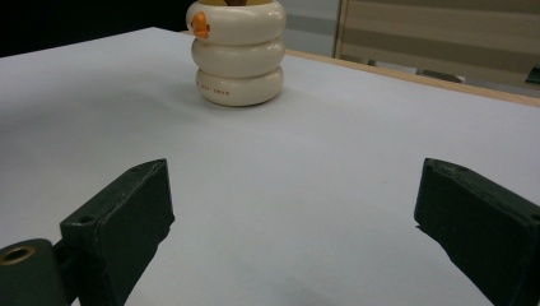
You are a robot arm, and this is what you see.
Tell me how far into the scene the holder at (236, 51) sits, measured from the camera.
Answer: 26.9 cm
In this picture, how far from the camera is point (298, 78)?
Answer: 37.9 cm
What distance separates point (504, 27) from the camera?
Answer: 104.5 cm
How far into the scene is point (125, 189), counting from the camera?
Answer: 7.0 cm
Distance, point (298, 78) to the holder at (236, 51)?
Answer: 13.2 cm
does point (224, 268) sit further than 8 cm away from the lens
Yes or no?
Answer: Yes
